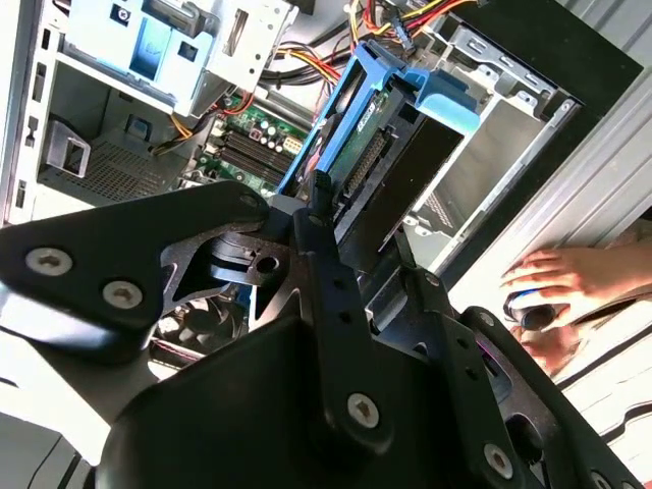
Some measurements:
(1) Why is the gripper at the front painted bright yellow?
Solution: It isn't yellow; the gripper is black with silver-coloured screws.
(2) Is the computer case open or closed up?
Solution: Open, with its insides exposed
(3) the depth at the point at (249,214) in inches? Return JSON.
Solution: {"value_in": 4.2}
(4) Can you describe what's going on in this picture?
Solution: A black robotic gripper reaches toward the inside of a desktop computer, where a green circuit board, blue plastic parts and colourful wires can be seen. On the right, a person's hands are holding a dark object over a pale surface.
